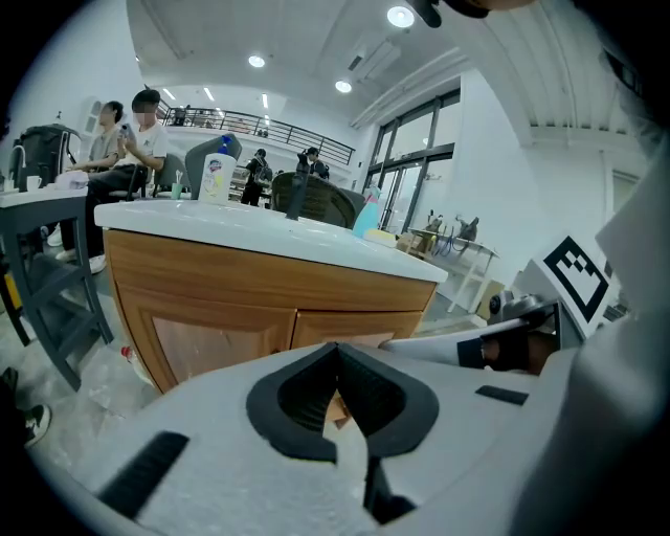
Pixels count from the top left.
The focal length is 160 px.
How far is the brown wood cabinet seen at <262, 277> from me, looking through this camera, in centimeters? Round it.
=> Roughly 18 cm.
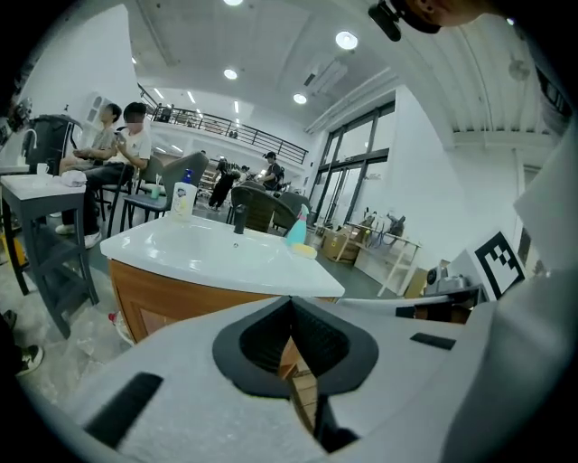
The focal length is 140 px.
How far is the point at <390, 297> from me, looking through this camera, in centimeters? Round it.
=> Roughly 140 cm.
